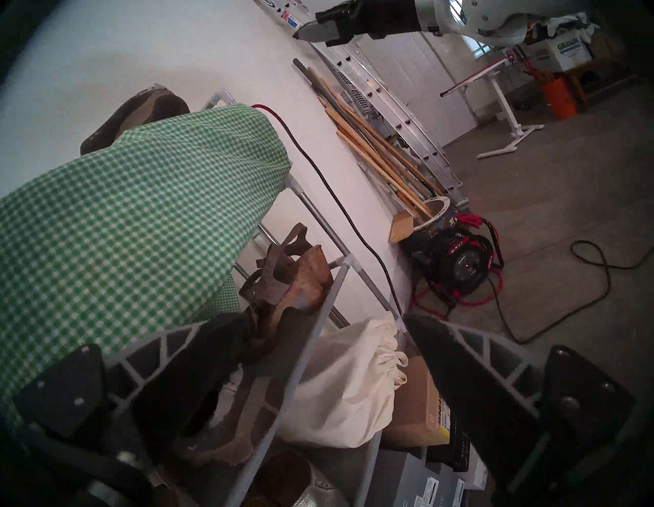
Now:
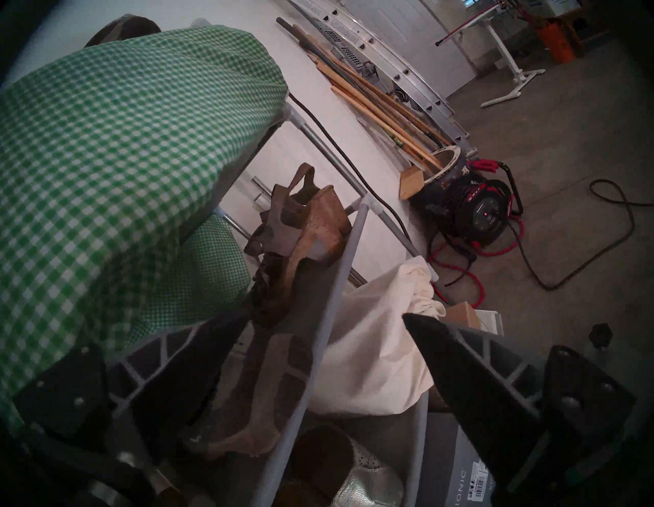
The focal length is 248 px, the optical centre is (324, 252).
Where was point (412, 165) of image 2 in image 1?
[405, 210]
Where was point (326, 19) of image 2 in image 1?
[339, 64]
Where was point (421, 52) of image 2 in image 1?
[426, 99]
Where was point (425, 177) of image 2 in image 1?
[415, 224]
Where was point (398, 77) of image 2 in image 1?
[399, 126]
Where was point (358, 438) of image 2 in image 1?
[317, 464]
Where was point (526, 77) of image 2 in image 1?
[524, 132]
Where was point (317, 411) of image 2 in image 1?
[286, 438]
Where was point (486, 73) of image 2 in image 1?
[487, 123]
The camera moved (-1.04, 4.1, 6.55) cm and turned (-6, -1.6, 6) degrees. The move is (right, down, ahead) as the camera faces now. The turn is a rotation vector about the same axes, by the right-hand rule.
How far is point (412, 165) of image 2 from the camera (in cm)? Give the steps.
Match in image 1: (405, 210)
Lens distortion: small
Without the rotation = (405, 210) rotated by (6, 1.6, -6) degrees = (409, 173)
Parallax in y = 173 − 165 = 8 px, too small to triangulate
Depth ≈ 150.5 cm
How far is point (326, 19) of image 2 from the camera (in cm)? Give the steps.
Match in image 1: (339, 64)
Lens distortion: too large to triangulate
Depth ≈ 139.7 cm
